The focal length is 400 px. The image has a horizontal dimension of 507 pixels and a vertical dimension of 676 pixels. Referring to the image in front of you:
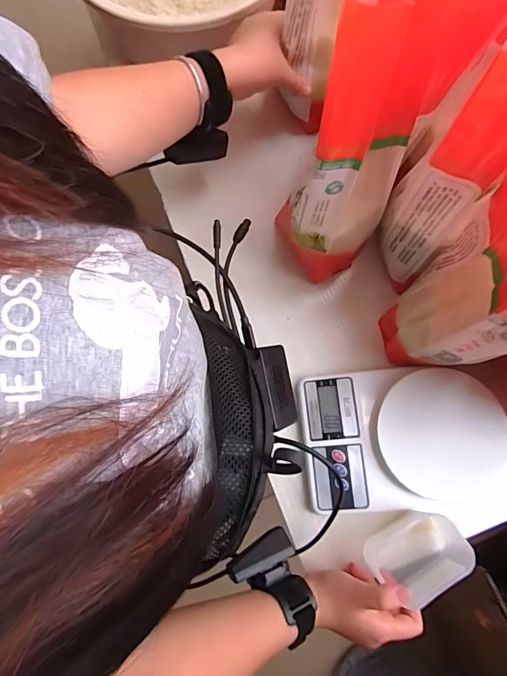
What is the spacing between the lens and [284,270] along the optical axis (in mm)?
504

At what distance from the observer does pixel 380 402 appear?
0.440m

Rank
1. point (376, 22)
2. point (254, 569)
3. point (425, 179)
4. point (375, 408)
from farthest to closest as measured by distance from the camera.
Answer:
point (375, 408)
point (254, 569)
point (425, 179)
point (376, 22)

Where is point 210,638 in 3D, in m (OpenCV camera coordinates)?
(-0.033, 0.231, 0.305)

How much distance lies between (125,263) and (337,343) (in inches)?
13.02

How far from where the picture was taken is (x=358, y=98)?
28.9cm

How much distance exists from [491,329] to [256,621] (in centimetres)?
30.6

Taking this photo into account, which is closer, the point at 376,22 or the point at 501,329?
the point at 376,22

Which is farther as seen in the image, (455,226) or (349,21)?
(455,226)

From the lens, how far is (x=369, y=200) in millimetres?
397

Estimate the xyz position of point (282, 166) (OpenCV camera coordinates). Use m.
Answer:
(0.037, -0.219, 0.523)

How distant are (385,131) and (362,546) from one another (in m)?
0.401

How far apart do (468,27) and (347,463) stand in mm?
379

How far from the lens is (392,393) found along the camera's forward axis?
17.25 inches

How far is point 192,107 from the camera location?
0.369 meters

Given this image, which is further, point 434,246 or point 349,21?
point 434,246

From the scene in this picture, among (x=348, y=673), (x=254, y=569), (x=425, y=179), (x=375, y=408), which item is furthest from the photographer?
(x=348, y=673)

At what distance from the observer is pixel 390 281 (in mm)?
482

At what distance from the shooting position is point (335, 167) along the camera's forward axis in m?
0.333

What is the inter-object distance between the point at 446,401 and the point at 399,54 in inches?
12.47

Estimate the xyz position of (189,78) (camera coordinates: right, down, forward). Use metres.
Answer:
(-0.058, -0.232, 0.365)

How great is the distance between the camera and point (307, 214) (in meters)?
0.387

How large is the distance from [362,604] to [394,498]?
0.105 meters
